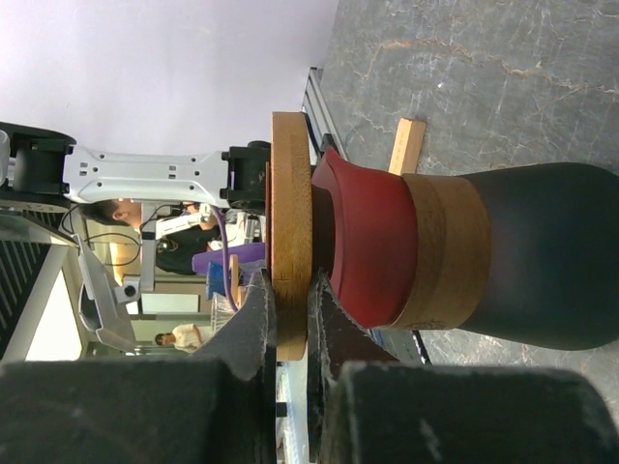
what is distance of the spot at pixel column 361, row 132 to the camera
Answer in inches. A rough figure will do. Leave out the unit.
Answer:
20
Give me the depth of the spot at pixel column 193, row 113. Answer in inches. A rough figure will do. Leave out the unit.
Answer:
31
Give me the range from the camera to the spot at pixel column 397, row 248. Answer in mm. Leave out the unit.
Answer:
148
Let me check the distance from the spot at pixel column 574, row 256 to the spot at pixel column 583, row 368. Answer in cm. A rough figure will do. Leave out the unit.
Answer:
7
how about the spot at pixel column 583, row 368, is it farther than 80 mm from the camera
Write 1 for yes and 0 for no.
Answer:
1
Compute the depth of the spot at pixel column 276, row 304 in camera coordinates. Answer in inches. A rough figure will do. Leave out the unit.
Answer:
4
